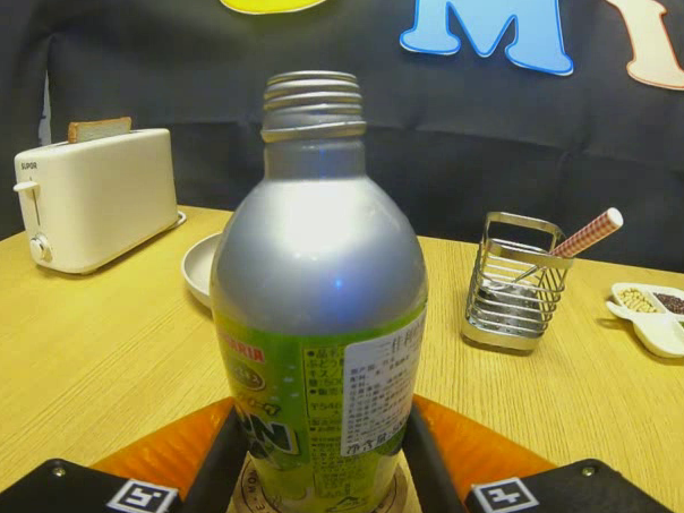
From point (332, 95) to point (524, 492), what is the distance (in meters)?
0.118

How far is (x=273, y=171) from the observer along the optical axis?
0.087 meters

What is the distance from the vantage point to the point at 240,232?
0.275ft

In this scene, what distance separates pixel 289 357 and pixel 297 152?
0.053 meters

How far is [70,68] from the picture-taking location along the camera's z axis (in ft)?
2.183

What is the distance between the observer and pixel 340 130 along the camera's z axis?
81 mm

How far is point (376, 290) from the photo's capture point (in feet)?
0.261

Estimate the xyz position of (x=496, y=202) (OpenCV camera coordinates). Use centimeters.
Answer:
(26.7, -10.7, 59.5)

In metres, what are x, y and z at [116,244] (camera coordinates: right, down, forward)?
(-0.272, -0.018, 0.389)

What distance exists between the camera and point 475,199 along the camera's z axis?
0.603m

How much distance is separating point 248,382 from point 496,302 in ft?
0.834

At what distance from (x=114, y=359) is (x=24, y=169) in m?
0.286

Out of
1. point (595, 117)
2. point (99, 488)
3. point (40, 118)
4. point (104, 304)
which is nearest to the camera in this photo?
point (99, 488)

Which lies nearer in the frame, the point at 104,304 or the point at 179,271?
the point at 104,304

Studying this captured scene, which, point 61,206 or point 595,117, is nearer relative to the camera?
point 61,206

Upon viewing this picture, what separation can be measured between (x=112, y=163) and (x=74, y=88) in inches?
26.02

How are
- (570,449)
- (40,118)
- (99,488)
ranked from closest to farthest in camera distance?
1. (99,488)
2. (570,449)
3. (40,118)

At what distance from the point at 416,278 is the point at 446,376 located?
20.0 cm

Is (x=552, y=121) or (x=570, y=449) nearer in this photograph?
(x=570, y=449)

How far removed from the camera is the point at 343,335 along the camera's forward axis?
0.256 feet

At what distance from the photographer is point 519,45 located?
1.599 ft

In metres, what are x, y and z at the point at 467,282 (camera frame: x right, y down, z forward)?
(0.138, 0.033, 0.392)

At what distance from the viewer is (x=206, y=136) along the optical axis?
678 mm
